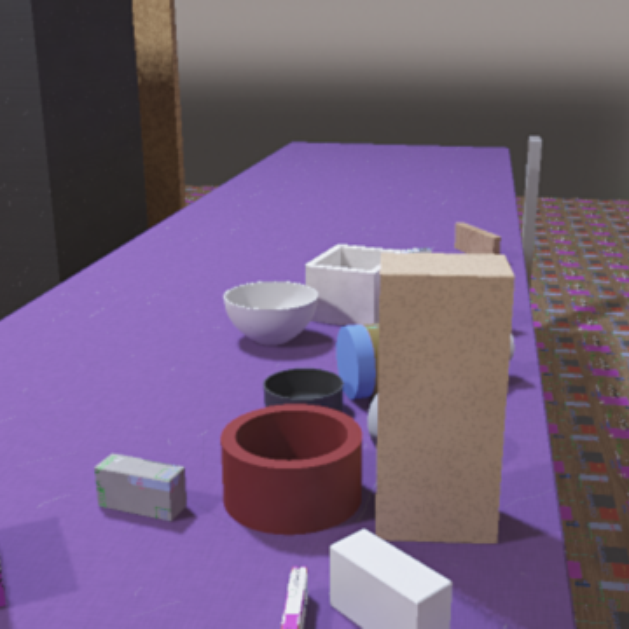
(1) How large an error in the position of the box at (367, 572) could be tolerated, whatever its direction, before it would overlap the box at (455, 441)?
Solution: 4.8 centimeters
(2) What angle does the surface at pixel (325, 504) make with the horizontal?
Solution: 90 degrees
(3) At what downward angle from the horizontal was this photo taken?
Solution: 19 degrees
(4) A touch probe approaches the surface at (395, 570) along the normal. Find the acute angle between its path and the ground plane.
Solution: 90 degrees
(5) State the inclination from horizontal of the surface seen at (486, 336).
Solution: 90 degrees
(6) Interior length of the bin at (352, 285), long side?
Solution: 8.7 centimeters
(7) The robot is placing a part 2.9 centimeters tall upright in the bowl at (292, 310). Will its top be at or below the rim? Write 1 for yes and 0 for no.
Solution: 1
